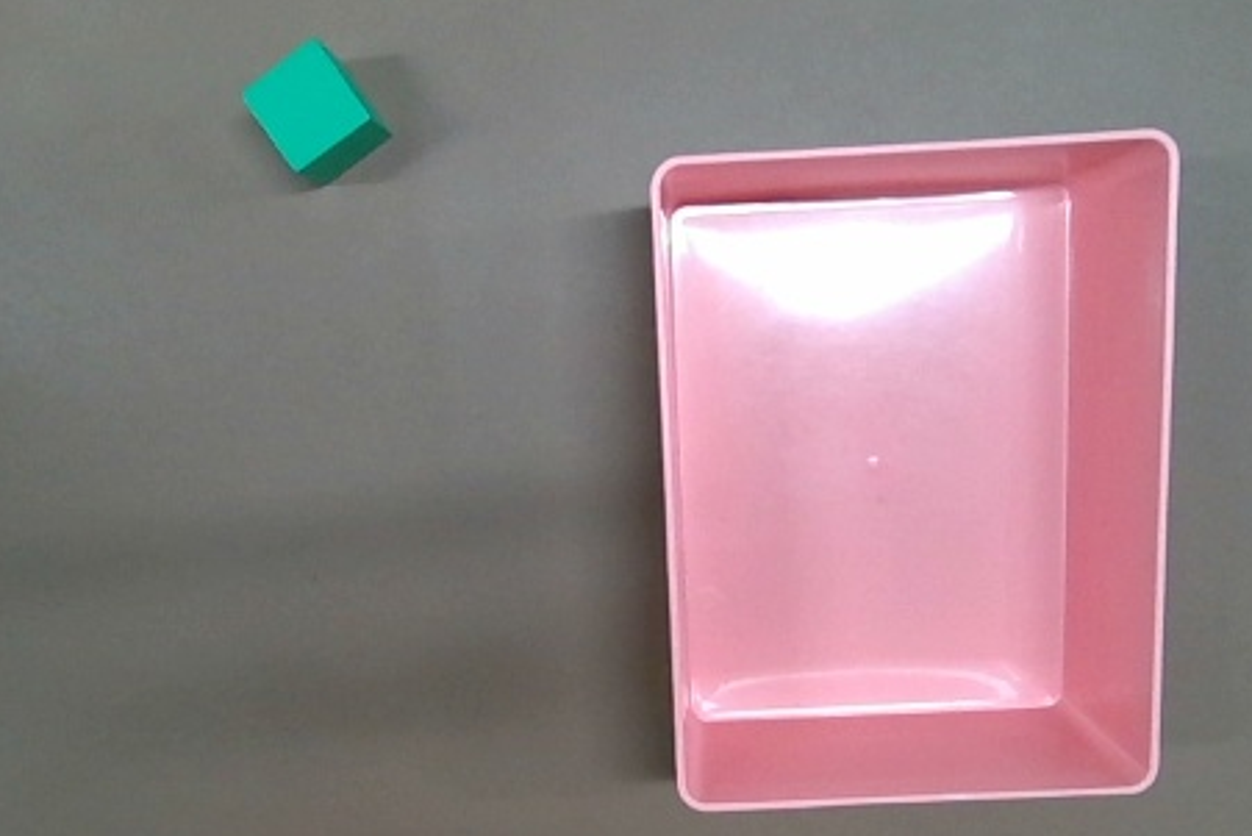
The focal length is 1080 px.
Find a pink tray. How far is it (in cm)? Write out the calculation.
Pixel: (1114, 473)
Endpoints: (912, 148), (939, 797)
Apparent span = sqrt((939 - 912)^2 + (797 - 148)^2) = 650 px
True span ≈ 32.4 cm
Distance = focal length * true span / apparent span = 1080 * 32.4 / 650 = 53.8 cm
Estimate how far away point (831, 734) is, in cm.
61.6
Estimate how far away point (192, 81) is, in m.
0.587
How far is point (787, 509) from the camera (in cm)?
61.6
